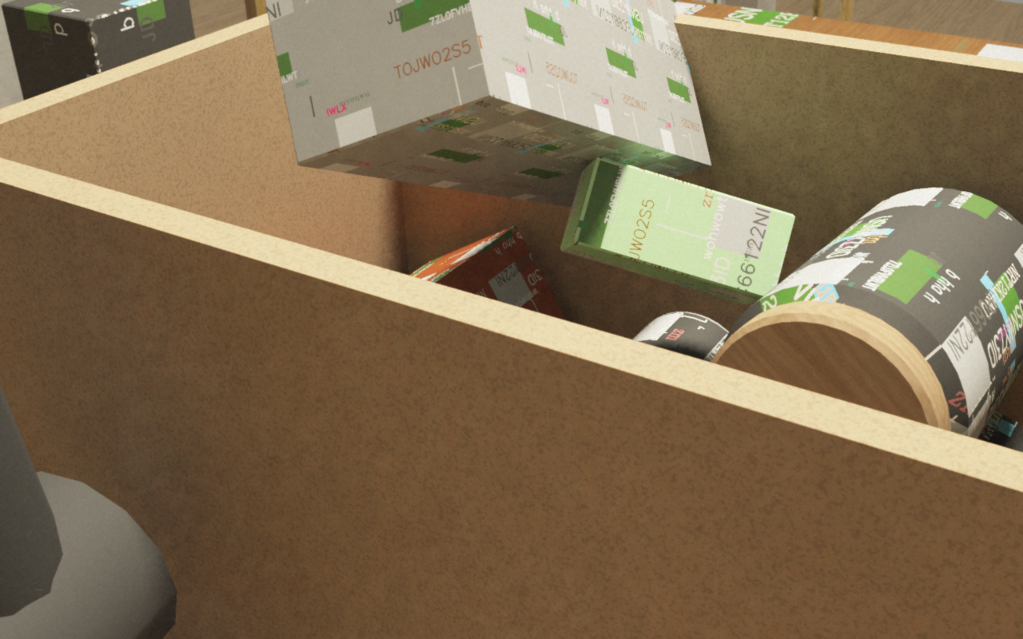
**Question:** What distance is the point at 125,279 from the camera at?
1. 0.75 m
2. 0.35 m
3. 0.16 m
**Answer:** 2. 0.35 m

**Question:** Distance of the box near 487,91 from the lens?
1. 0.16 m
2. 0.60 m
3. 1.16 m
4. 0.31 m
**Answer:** 4. 0.31 m

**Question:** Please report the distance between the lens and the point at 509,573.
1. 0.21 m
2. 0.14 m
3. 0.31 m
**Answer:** 3. 0.31 m

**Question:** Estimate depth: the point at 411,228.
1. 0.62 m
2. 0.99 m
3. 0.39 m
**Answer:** 1. 0.62 m

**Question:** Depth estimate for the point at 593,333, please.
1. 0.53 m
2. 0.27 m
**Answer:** 2. 0.27 m

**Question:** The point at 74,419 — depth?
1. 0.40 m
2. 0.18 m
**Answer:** 1. 0.40 m

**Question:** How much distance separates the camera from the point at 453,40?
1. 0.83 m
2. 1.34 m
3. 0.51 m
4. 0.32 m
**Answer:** 4. 0.32 m

